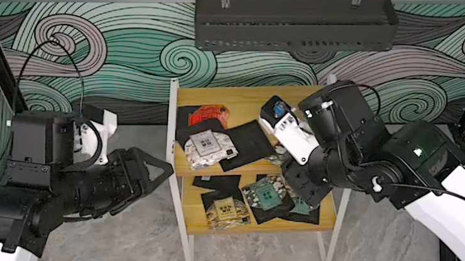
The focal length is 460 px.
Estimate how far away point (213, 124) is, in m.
0.77
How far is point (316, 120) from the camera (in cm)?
51.7
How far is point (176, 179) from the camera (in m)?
0.72
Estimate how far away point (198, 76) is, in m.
1.17
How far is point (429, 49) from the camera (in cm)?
111.0
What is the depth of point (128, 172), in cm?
58.3
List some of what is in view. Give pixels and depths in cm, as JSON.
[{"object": "black barcode tea bag", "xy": [223, 189], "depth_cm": 90.1}, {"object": "black wire mesh basket", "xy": [231, 21], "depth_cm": 97.1}]
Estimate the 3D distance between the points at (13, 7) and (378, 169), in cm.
91.0
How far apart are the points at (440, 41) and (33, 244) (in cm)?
101.3
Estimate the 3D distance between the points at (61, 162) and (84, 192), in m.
0.05
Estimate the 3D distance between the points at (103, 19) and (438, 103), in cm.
88.7
